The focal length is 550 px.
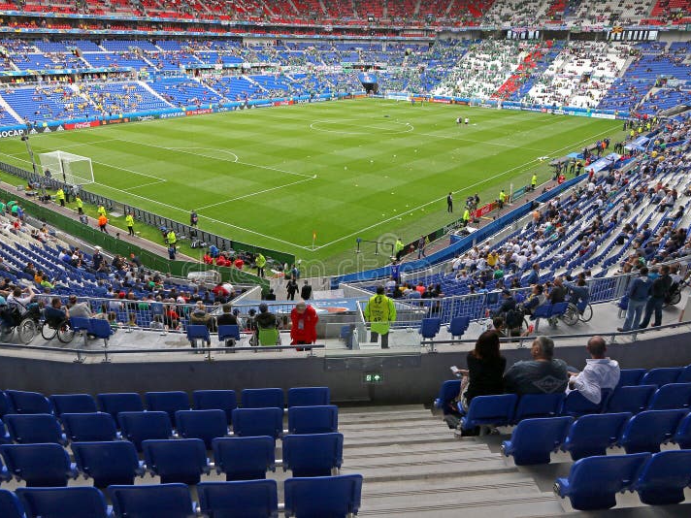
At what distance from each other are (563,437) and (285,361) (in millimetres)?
4350

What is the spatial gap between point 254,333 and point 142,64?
7606cm

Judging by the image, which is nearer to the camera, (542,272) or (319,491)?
(319,491)

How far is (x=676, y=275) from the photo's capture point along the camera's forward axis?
12906 millimetres

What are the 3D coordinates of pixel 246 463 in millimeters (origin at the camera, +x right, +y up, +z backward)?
(-1136, -2353, -6318)

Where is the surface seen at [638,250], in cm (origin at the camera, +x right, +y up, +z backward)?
(920, 26, -1766)

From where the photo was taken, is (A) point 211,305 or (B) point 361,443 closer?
(B) point 361,443

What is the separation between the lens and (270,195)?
35301 millimetres

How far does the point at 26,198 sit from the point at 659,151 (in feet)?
140

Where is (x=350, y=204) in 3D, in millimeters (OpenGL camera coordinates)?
(317, 3361, -33840)

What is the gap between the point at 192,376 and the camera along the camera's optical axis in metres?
9.04

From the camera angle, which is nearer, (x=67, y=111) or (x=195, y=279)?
(x=195, y=279)

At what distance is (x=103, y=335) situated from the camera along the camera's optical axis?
1033 centimetres

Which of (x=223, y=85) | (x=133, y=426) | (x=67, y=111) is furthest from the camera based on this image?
(x=223, y=85)

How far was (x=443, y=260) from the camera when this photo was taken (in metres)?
26.0

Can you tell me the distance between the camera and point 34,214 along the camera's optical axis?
29.7 metres

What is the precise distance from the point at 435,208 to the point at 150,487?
2989 centimetres

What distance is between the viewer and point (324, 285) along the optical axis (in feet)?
75.4

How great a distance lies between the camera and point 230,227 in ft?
98.1

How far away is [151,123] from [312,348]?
57741mm

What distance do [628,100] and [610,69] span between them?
495 inches

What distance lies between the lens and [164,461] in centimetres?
618

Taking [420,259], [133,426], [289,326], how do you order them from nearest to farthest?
[133,426] → [289,326] → [420,259]
